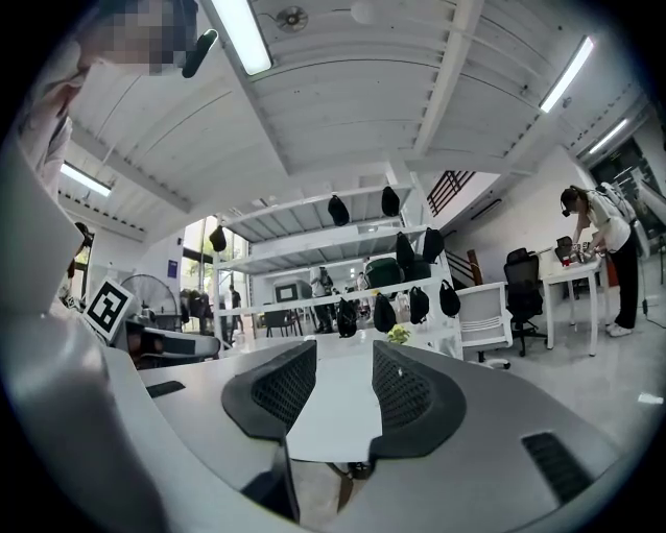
- quick check: the tabletop at column 338, row 408 or the spot at column 219, row 221 closer to cam? If it isn't there, say "null".
- Between the spot at column 219, row 221 and the tabletop at column 338, row 408, the nearer to the camera turns out to be the tabletop at column 338, row 408.
